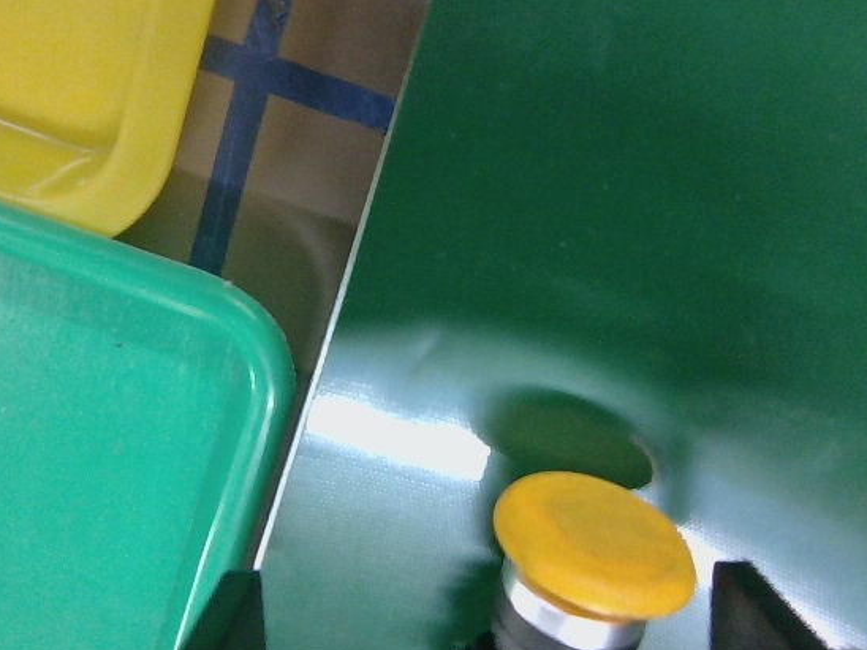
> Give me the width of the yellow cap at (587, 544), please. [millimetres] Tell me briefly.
To grasp the yellow cap at (587, 544), the gripper must open about 37 millimetres.
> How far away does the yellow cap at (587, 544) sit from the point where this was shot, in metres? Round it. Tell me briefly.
The distance between the lens and the yellow cap at (587, 544) is 0.13 metres.
